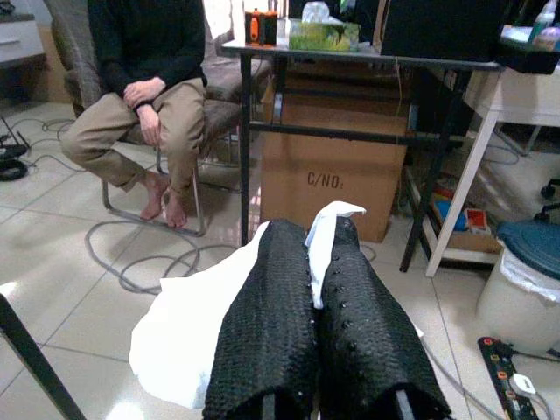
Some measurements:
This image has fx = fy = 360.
the spot at pixel [188, 55] camera distance (cm): 124
depth reading for the spot at pixel [134, 212] (cm): 141
the spot at pixel [535, 44] → the spot at pixel [283, 149] length (cm): 72
range to the spot at pixel [535, 44] (cm): 83
farther object (the spot at pixel [283, 149] | the spot at pixel [549, 109]): spot at pixel [283, 149]
depth of the spot at pixel [151, 246] (cm): 125
distance camera to the spot at pixel [142, 135] (cm): 118
